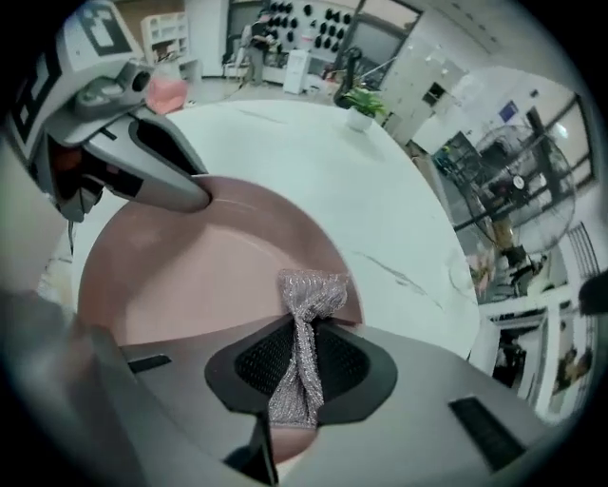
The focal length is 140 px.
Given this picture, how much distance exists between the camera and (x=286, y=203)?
0.115 meters

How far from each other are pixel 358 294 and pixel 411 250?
133 mm

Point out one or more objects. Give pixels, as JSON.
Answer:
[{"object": "silvery mesh scrubber", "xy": [301, 333]}]

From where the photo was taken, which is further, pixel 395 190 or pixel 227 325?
pixel 395 190

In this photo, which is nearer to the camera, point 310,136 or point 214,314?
point 214,314

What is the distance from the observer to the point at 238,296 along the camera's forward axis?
0.110 meters

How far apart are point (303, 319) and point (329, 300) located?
0.024m

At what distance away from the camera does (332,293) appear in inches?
4.17

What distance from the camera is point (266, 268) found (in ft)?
0.401

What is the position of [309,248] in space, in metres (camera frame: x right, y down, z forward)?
(0.003, 0.003, 0.122)

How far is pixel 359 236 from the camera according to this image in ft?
0.536

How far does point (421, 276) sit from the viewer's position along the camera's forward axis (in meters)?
0.171

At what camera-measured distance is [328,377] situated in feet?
0.260

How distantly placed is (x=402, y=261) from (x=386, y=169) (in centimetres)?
18.2

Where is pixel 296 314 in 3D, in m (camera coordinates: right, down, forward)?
(-0.006, 0.053, 0.102)

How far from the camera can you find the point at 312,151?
19.8 centimetres

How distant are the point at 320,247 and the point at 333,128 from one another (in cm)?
27.8

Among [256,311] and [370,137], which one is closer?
[256,311]
